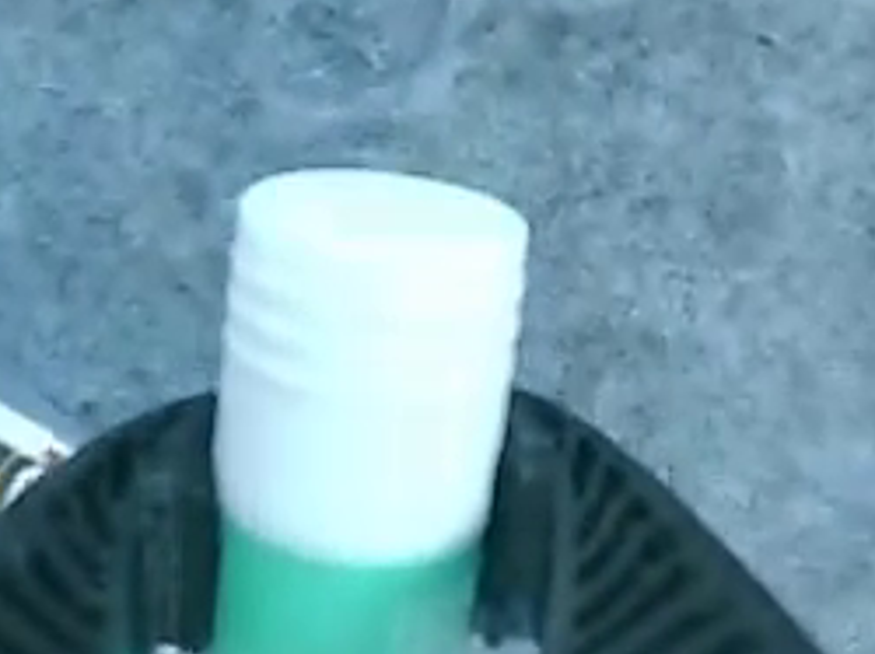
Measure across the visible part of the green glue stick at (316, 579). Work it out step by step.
True size ≈ 1.9 cm
Edges: (217, 570), (471, 595)
Apparent size = √((471 − 217)² + (595 − 570)²) = 255 px
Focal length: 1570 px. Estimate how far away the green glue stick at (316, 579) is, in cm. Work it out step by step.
Depth = focal length × true size / apparent size = 1570 × 1.9 / 255 = 11.7 cm
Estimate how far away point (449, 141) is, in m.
0.19
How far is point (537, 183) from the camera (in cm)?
19.2
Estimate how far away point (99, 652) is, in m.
0.10
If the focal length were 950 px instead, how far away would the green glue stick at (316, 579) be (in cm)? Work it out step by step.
Depth = focal length × true size / apparent size = 950 × 1.9 / 255 = 7.1 cm
